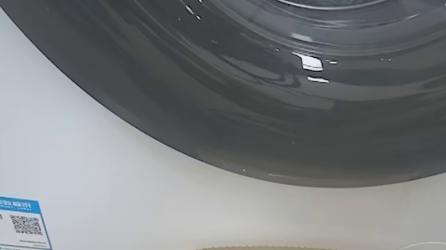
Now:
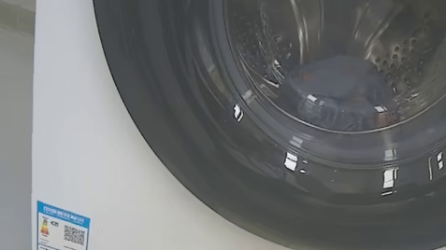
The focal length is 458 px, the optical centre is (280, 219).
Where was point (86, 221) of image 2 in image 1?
[34, 205]
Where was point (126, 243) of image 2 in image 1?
[96, 221]
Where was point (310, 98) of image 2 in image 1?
out of view
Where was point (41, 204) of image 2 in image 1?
out of view
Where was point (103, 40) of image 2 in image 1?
out of view
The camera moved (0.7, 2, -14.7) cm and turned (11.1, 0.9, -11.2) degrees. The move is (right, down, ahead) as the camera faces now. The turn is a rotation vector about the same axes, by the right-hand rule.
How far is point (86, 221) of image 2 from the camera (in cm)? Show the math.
Same point in image 1: (34, 205)
Lens distortion: small
Corrected for the turn = (34, 205) rotated by (-11.1, -0.9, 11.2) degrees = (23, 245)
Disparity in x = 23 - 86 = -63 px
Pixels from centre = 23 - 280 = -257 px
Depth = (focal length * move right - pixels from centre * move ahead) / disparity = (458 * 0.7 - (-257) * (-14.7)) / (-63) = (320.6 - 3777.9) / (-63) = -3457.3 / (-63) = 54.9 cm
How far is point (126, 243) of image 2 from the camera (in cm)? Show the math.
Same point in image 1: (96, 221)
Lens distortion: small
Corrected for the turn = (96, 221) rotated by (-11.1, -0.9, 11.2) degrees = (80, 273)
Disparity in x = 80 - 126 = -46 px
Pixels from centre = 80 - 280 = -200 px
Depth = (focal length * move right - pixels from centre * move ahead) / disparity = (458 * 0.7 - (-200) * (-14.7)) / (-46) = (320.6 - 2940) / (-46) = -2619.4 / (-46) = 56.9 cm
